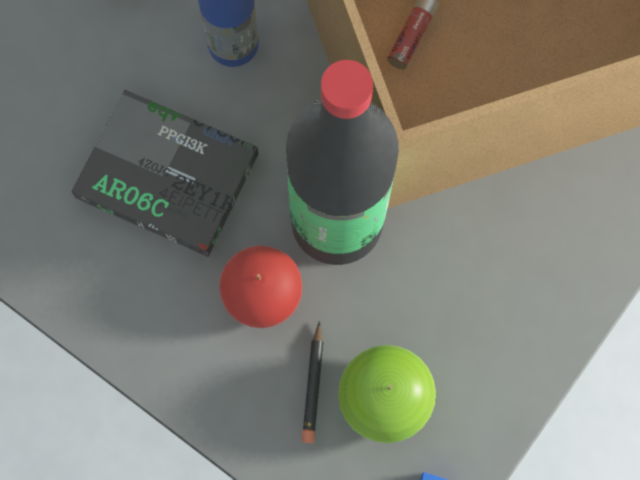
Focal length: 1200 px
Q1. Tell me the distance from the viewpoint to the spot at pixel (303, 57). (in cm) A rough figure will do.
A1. roughly 102 centimetres

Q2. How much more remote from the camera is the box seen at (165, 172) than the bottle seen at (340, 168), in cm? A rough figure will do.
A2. roughly 20 centimetres

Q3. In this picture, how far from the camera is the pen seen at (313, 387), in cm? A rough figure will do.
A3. roughly 94 centimetres

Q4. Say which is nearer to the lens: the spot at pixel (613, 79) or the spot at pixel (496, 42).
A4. the spot at pixel (613, 79)

